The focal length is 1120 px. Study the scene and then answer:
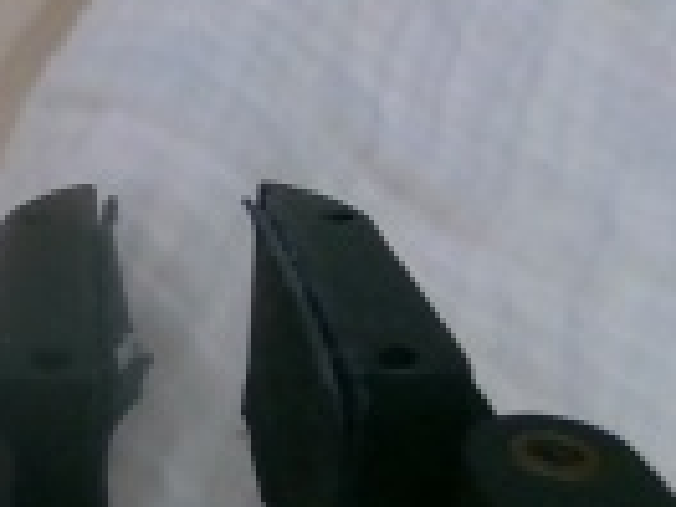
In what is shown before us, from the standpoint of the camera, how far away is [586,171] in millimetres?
181

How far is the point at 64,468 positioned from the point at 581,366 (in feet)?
0.342

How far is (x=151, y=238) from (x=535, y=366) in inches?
2.43

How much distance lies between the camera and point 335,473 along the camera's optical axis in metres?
0.077

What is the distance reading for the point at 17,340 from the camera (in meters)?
0.077

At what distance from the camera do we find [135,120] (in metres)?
0.138

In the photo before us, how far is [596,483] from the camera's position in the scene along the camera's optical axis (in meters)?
0.073

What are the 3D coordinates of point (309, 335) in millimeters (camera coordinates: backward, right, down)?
(-83, -2, 6)

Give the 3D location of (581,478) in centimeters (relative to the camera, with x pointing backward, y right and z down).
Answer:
(-7.3, 1.4, 1.4)

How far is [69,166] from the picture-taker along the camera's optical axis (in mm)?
136

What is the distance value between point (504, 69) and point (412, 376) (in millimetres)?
112

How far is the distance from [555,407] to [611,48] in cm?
6.4

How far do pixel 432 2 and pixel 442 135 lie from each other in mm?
23

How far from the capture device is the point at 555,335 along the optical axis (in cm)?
16.5

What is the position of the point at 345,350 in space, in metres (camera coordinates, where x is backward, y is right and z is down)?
(-0.079, 0.000, 0.007)

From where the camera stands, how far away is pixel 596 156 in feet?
0.600

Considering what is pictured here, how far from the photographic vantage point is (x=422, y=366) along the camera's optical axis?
0.258 ft
